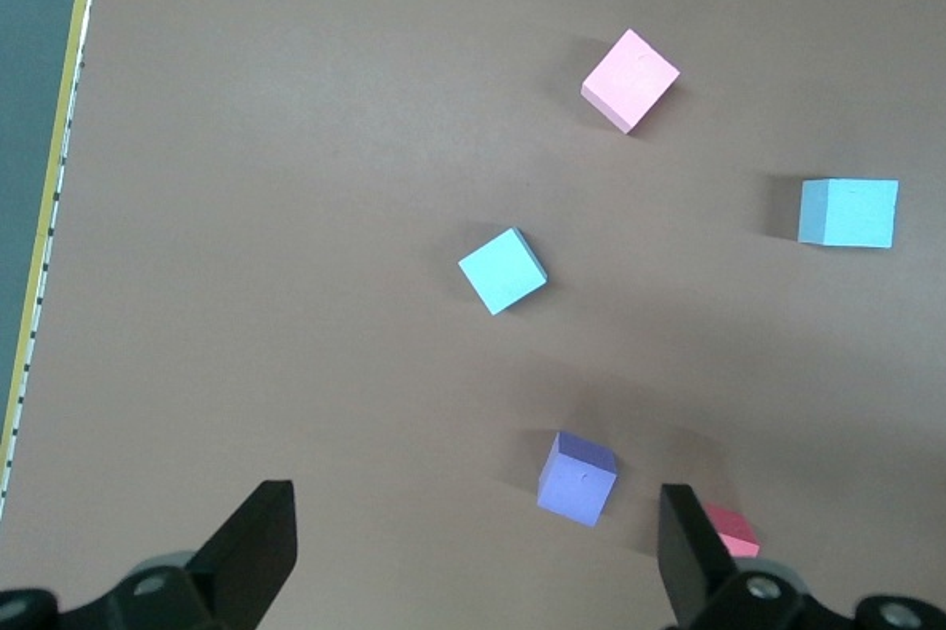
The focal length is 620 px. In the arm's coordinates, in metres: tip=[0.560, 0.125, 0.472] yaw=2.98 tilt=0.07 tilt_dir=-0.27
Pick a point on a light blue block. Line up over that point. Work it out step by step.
Light blue block: pixel (501, 270)
Where the gripper would land: (538, 308)
Error right in the picture ≈ -0.032 m
Error up in the picture ≈ 0.043 m
Picture right, in the arm's axes = (cos(yaw), sin(yaw)) = (cos(2.98), sin(2.98)) = (-0.987, 0.161)
Picture up, in the arm's axes = (-sin(yaw), cos(yaw)) = (-0.161, -0.987)
Move = error right × picture right + error up × picture up = -0.032 × (-0.987, 0.161) + 0.043 × (-0.161, -0.987) = (0.025, -0.048) m
Target = tip + move = (0.560, 0.125) + (0.025, -0.048) = (0.585, 0.077) m
Distance to move = √(0.025² + (-0.048)²) = 0.054 m
Lined up before moving (within 0.02 m)? 0.054 ≥ 0.02, so no
